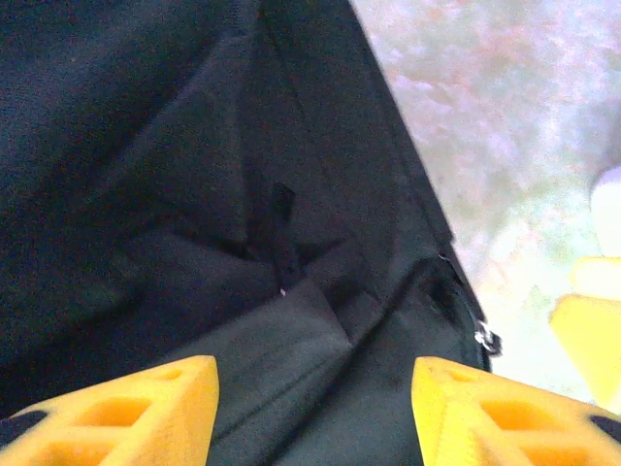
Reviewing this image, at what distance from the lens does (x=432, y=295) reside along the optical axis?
206mm

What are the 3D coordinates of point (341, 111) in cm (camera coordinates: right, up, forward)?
(1.6, 6.2, 19.4)

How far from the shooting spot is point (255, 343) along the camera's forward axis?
0.461ft

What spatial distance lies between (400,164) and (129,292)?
0.147 m

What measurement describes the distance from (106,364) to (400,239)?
0.483ft

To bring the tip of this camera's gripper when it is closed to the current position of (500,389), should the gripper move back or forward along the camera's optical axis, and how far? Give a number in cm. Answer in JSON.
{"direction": "back", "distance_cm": 2.3}

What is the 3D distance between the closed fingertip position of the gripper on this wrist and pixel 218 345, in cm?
5.1

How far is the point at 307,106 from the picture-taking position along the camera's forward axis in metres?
0.187

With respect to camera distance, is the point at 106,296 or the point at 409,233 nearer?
the point at 106,296

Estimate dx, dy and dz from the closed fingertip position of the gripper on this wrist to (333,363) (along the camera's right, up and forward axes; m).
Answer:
(0.010, -0.034, 0.090)

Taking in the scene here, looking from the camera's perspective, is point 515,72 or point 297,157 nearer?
point 297,157

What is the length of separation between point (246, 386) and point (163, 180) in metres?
0.089

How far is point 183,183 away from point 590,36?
1.600ft

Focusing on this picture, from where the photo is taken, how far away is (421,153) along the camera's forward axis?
303 mm

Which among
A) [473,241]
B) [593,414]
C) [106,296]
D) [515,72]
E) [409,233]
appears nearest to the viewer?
[593,414]

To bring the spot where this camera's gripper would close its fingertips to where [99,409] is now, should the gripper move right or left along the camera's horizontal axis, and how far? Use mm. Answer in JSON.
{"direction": "left", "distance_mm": 40}

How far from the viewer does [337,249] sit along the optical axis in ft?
0.619

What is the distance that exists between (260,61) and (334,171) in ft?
0.203

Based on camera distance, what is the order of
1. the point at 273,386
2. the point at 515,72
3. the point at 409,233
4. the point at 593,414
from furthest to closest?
the point at 515,72 → the point at 409,233 → the point at 273,386 → the point at 593,414

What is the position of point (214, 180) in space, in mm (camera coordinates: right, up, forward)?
(-40, 22, 159)

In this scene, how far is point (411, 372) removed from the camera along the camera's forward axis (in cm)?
19.6

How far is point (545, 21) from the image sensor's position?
38.7 centimetres

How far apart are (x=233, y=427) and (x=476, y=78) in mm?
336

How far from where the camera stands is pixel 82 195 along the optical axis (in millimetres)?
137

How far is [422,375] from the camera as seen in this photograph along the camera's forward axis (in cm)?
8.7

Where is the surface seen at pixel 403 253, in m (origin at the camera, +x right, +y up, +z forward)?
(0.049, -0.011, 0.203)

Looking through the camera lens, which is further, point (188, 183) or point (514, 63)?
point (514, 63)
